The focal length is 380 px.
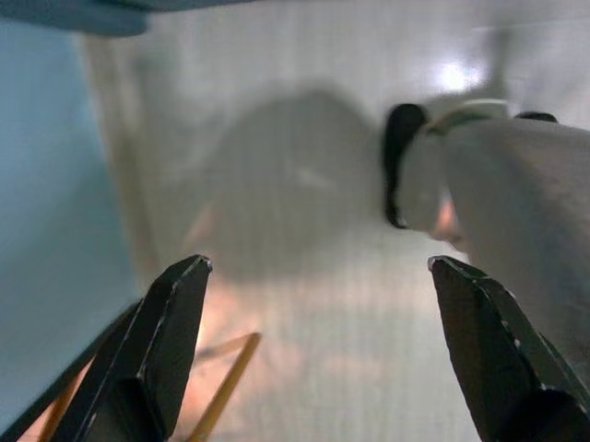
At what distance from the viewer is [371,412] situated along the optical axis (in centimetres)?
77.2

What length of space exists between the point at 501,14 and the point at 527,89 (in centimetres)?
11.0

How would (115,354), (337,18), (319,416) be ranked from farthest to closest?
(319,416) → (337,18) → (115,354)

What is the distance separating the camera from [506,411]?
72 millimetres

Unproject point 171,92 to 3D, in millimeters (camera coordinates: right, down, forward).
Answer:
(-205, -206, 604)

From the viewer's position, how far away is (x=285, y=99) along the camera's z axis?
1.910 ft

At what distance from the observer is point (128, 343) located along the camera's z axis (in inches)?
2.82

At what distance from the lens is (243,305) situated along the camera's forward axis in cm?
71.6

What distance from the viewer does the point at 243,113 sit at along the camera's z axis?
59.9cm

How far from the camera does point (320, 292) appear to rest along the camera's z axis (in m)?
0.689

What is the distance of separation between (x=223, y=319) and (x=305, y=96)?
0.442 m

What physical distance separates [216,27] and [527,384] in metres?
0.614

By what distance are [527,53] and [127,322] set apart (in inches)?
24.43

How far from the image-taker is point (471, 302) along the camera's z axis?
8.7 centimetres

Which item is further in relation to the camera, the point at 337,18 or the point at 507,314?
the point at 337,18

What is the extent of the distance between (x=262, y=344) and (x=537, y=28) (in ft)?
2.256

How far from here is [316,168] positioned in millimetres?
612

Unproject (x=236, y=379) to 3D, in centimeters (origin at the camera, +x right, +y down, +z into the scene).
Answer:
(-11.5, 29.9, 70.0)

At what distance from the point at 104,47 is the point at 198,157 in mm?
219

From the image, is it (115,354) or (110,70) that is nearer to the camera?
(115,354)

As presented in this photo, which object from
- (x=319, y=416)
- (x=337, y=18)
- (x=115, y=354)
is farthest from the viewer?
(x=319, y=416)

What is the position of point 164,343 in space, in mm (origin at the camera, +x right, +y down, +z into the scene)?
(-27, 25, 75)

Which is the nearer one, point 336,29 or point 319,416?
point 336,29
